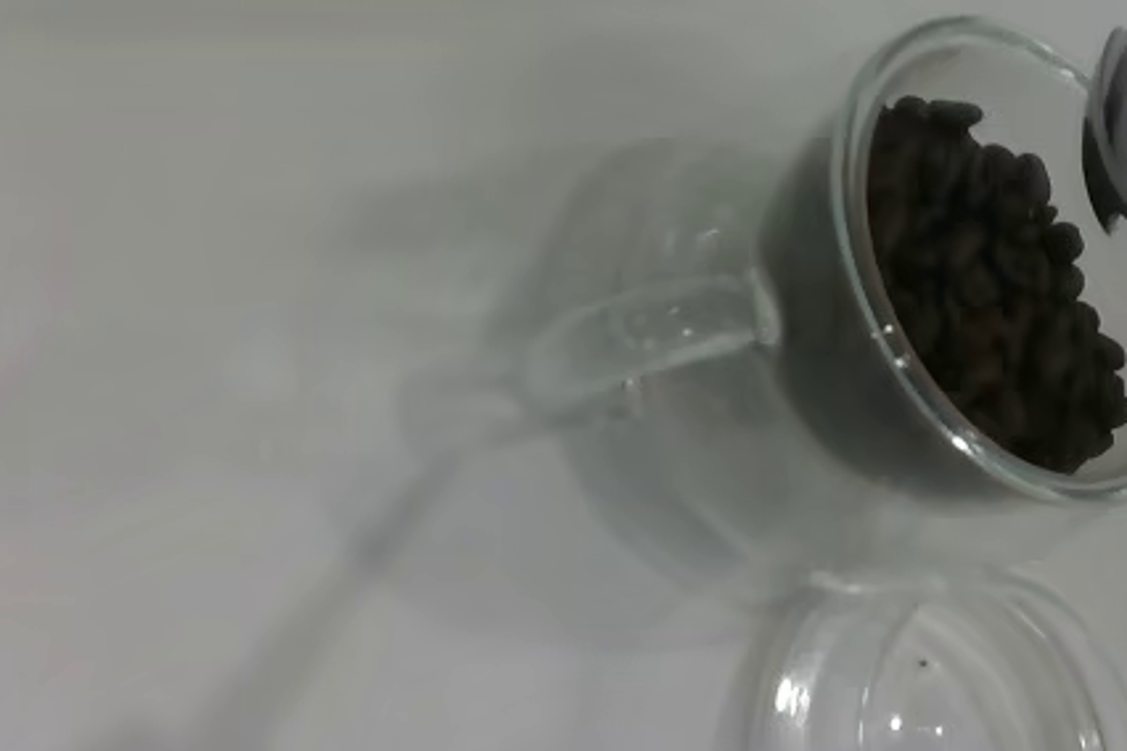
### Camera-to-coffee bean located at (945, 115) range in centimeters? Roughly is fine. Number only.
29

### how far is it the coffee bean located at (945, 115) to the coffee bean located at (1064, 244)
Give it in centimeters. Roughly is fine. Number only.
3

